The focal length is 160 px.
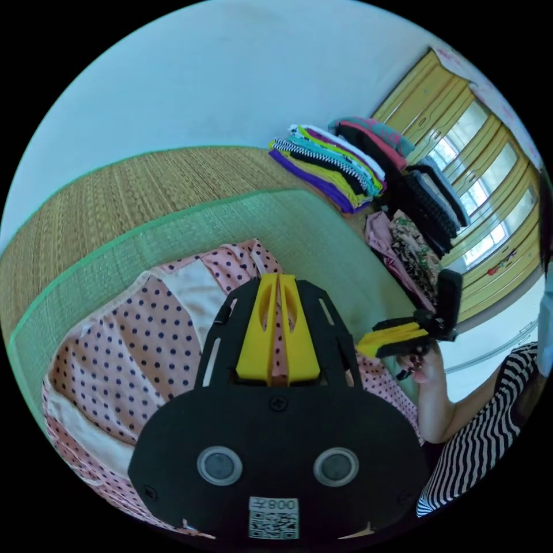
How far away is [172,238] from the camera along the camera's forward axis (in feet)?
0.714

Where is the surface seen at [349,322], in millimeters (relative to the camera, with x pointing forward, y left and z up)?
(299, -140, -83)

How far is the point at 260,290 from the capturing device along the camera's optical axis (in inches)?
4.11

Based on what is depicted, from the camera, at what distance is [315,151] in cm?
44.8

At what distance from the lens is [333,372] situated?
2.38 inches

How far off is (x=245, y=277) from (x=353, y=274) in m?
0.284

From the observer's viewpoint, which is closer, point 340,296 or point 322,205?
point 340,296

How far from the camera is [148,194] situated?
0.742 feet

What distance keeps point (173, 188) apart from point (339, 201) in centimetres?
48.6

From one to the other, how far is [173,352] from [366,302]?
0.391 m

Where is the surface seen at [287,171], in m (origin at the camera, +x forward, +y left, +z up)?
(0.525, -0.032, 0.407)

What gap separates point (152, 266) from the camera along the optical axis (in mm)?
185

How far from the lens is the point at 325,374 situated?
61 mm

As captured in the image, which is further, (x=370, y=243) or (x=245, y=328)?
(x=370, y=243)

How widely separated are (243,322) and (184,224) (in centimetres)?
24.1

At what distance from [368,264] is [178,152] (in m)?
0.659

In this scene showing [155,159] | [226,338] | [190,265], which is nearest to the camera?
[226,338]

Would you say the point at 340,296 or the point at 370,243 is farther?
the point at 370,243

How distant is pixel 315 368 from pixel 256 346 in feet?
0.094

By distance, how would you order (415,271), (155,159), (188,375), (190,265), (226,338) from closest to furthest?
1. (226,338)
2. (188,375)
3. (190,265)
4. (155,159)
5. (415,271)

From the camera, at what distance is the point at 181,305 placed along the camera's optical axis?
0.603 ft

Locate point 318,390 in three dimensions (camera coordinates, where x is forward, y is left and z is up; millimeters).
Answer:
(50, -14, -40)

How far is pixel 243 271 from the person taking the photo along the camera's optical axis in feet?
0.747
